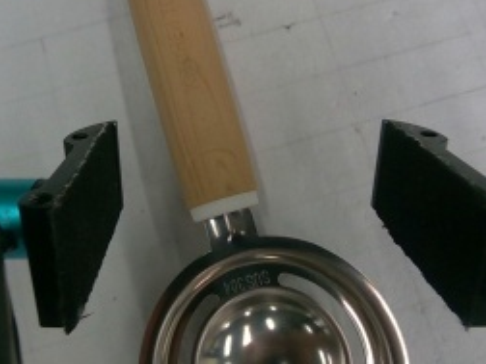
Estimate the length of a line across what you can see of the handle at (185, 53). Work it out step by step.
Real span ≈ 2.3 cm
Endpoints: (145, 65), (217, 44)
Span in pixels = sqrt((217 - 145)^2 + (65 - 44)^2) = 75 px
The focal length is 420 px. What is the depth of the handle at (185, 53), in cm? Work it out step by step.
Depth = focal length * real span / span in pixels = 420 * 2.3 / 75 = 12.9 cm
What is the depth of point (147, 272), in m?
0.13
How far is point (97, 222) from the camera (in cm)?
8.6
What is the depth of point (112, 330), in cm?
12.9
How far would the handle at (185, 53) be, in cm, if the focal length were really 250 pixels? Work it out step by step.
Depth = focal length * real span / span in pixels = 250 * 2.3 / 75 = 7.7 cm
